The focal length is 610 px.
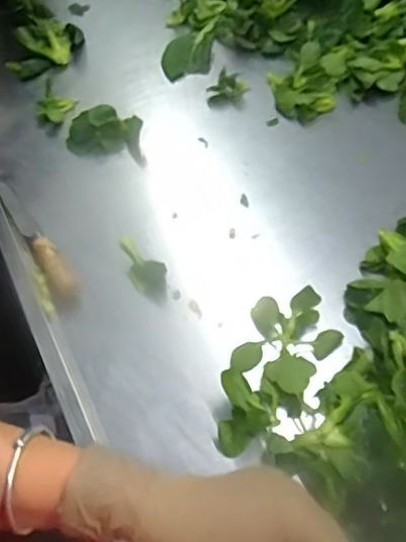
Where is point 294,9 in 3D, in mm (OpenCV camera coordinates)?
(130, -368, 874)

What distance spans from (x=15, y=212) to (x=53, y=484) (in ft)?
1.502

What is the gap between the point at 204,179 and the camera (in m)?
0.751

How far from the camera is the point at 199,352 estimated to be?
0.615 m

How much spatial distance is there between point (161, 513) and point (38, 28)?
0.735 m

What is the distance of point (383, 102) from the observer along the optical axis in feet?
2.673

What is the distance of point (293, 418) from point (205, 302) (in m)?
0.160

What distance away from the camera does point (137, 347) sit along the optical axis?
0.628 m

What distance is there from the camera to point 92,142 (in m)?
0.792

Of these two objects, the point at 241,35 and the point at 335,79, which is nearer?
the point at 335,79

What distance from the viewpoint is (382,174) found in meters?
0.740

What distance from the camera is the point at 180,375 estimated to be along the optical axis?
0.599m

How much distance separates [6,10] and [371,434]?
2.449 ft

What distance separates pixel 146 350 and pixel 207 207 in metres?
0.199

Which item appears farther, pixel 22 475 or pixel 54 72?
pixel 54 72

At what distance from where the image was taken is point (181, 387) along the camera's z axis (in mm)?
593

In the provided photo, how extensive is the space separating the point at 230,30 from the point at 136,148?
0.246 metres

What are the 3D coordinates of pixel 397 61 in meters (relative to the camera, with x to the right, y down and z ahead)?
(0.257, -0.276, 0.808)

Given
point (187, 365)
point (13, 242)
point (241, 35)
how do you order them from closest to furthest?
1. point (187, 365)
2. point (13, 242)
3. point (241, 35)

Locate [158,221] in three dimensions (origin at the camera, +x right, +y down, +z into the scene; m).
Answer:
(-0.052, -0.058, 0.724)

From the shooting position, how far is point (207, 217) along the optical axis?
72.0 cm

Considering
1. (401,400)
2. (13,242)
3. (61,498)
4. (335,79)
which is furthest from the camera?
(335,79)

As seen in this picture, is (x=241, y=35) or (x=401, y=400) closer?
(x=401, y=400)
